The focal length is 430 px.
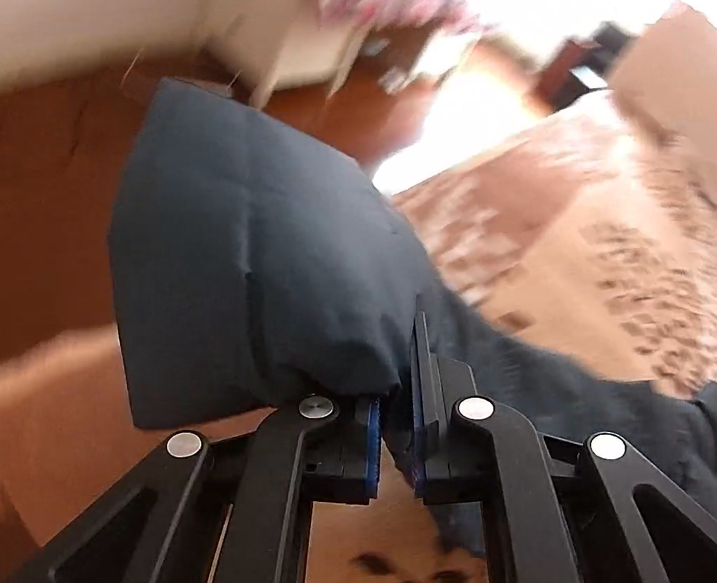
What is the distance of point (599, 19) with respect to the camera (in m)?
2.453

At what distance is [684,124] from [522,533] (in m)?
1.932

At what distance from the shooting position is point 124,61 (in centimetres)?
114.1

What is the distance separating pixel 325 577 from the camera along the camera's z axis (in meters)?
0.205

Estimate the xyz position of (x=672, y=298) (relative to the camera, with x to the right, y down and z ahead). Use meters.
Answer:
(0.526, 0.035, 0.579)

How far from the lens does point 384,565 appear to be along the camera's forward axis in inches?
8.75

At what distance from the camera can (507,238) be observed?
483 millimetres

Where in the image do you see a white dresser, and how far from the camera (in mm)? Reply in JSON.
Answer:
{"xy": [262, 7], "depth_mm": 1017}

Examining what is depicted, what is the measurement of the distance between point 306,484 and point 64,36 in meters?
1.446

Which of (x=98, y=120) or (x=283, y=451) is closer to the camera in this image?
(x=283, y=451)

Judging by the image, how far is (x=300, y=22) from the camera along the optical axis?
102.9cm

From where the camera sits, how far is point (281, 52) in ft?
3.599

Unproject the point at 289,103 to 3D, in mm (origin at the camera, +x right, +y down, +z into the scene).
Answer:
(-256, -658, 1398)

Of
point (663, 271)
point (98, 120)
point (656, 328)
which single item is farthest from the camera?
point (98, 120)

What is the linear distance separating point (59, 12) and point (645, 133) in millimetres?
2178

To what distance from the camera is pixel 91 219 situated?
2.784 feet

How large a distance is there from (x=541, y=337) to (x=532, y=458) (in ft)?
1.187

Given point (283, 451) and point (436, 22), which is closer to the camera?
point (283, 451)
